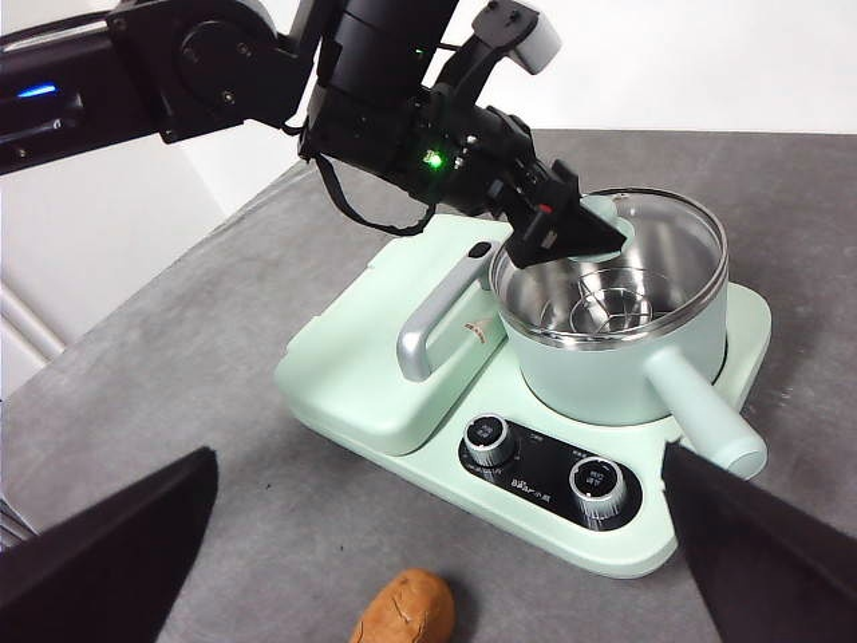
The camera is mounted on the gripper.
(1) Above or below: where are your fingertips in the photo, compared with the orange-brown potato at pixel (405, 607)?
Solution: above
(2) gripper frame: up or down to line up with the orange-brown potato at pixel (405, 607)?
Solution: down
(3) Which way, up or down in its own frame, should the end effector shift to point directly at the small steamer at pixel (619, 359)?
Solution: down
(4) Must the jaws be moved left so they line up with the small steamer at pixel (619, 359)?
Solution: no
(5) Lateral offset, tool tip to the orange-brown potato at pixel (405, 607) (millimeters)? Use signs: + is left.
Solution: +22
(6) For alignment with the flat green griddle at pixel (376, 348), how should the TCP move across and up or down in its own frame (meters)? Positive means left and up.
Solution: +0.053, -0.136
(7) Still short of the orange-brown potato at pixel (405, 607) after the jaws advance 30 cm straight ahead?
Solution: no
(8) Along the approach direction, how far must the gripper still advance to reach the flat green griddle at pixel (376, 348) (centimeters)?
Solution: 36.2
